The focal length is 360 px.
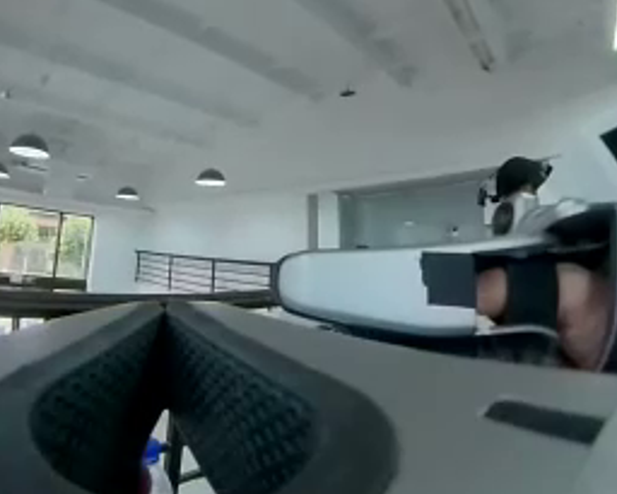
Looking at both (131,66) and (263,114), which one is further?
(263,114)

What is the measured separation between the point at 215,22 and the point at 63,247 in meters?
5.66

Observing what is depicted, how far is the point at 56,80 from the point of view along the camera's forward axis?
420.3cm

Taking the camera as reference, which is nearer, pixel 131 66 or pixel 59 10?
pixel 59 10

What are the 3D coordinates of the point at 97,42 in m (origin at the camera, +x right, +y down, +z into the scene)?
(-2.635, -2.629, 3.644)

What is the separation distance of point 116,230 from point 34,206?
1.86 m

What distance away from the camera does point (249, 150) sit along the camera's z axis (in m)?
6.95

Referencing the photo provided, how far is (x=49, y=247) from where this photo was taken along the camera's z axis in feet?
20.67

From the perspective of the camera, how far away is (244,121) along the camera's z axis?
6.74 metres

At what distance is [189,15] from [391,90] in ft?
12.10

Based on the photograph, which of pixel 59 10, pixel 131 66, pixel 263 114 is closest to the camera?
pixel 59 10

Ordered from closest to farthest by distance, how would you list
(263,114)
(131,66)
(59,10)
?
(59,10)
(131,66)
(263,114)

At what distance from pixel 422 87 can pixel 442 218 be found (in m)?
2.25

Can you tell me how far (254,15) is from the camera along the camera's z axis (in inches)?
144.77

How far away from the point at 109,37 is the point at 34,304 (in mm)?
4229

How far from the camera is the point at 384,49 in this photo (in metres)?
4.67

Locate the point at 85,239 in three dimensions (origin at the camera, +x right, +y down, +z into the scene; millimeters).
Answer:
(-4601, 66, 6821)

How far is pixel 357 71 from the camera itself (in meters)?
5.29

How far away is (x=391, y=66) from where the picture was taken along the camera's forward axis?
4.99 metres

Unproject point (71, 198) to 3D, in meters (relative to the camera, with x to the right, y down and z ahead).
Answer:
(-4.828, -0.789, 6.445)

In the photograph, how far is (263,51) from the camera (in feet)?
14.88

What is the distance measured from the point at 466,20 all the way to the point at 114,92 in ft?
16.73
